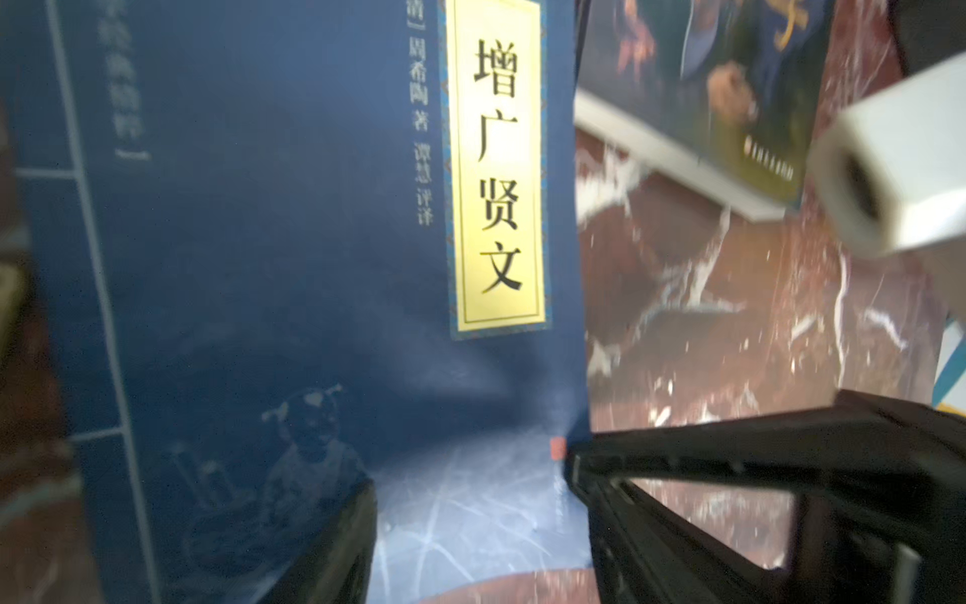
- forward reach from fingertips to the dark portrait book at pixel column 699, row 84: 9.6 centimeters
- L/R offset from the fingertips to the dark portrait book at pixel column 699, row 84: right: 8.8 centimeters
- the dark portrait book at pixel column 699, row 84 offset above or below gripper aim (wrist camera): up: 9.9 centimeters
